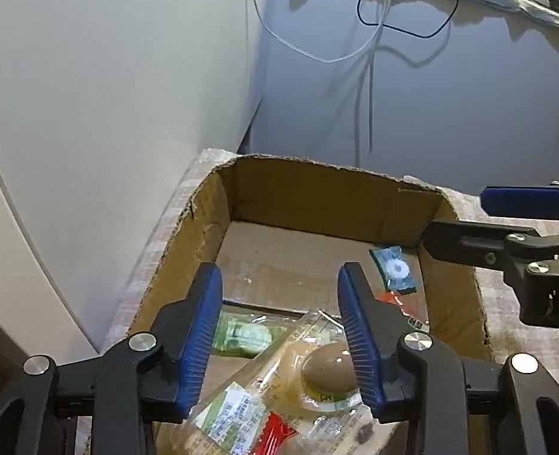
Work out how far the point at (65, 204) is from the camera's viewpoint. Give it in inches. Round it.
6 inches
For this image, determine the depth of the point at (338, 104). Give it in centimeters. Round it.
71 centimeters
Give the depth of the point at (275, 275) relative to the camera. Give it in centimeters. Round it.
25 centimeters
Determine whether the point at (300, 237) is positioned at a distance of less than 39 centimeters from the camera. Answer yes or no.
Yes
